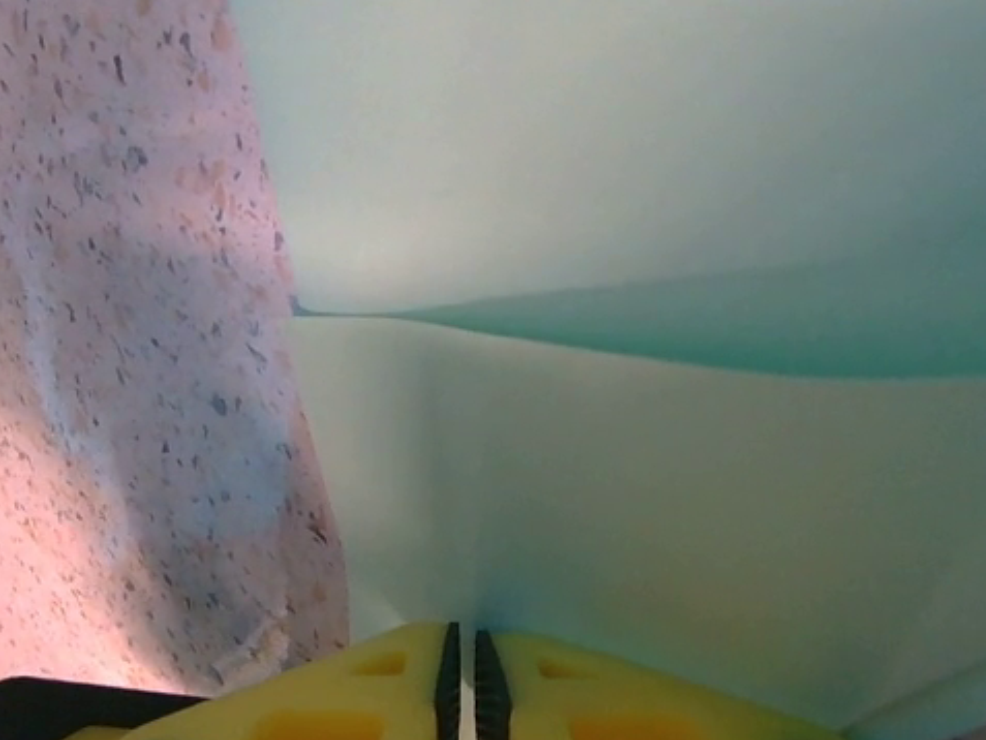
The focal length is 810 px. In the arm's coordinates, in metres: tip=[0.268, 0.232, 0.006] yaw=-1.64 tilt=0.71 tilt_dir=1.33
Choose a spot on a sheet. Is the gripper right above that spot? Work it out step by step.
Sheet: at (689, 168)
Where the gripper would land: (482, 655)
Error right in the image ≈ 0.022 m
Error up in the image ≈ 0.057 m
Image right, in the arm's axes = (cos(yaw), sin(yaw)) = (cos(-1.64), sin(-1.64)) = (-0.069, -0.998)
Image up, in the arm's axes = (-sin(yaw), cos(yaw)) = (0.998, -0.069)
Move = error right × image right + error up × image up = 0.022 × (-0.069, -0.998) + 0.057 × (0.998, -0.069) = (0.055, -0.026) m
Target = tip + move = (0.268, 0.232) + (0.055, -0.026) = (0.323, 0.206) m
Distance to move = √(0.055² + (-0.026)²) = 0.061 m
Lined up (within 0.02 m)? 0.061 ≥ 0.02, so no
